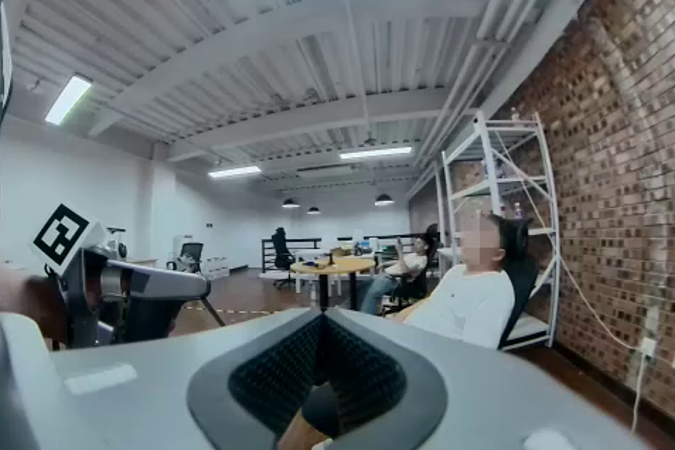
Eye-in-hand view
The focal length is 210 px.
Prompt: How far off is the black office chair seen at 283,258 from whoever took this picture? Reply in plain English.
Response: Looks like 3.762 m.

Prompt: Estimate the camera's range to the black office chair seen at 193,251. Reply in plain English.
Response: 3.194 m or so.

